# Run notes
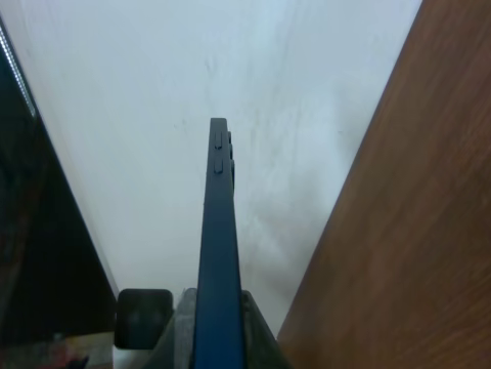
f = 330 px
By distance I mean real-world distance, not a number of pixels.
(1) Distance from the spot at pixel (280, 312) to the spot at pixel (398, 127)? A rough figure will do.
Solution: Around 57 centimeters.
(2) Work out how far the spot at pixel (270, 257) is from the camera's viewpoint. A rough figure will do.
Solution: Around 62 centimeters.
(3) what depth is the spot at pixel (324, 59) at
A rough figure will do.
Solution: Around 35 centimeters.
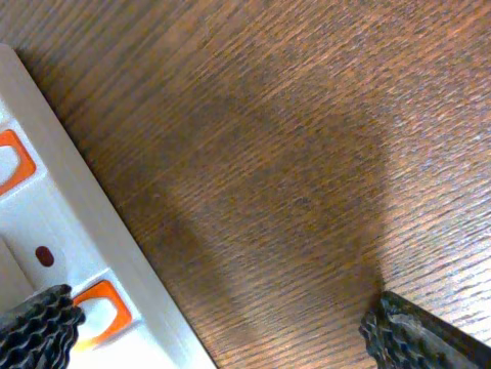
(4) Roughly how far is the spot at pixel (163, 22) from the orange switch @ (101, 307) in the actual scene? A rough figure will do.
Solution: Around 9 centimeters.
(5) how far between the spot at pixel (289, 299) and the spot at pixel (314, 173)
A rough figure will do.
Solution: Around 4 centimeters.
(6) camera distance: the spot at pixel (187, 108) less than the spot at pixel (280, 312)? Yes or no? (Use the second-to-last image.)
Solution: Yes.
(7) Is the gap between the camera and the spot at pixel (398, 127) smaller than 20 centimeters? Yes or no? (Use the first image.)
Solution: No.
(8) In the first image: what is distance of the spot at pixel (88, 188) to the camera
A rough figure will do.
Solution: Around 42 centimeters.
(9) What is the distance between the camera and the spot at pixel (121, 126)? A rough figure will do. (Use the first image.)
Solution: Around 37 centimeters.
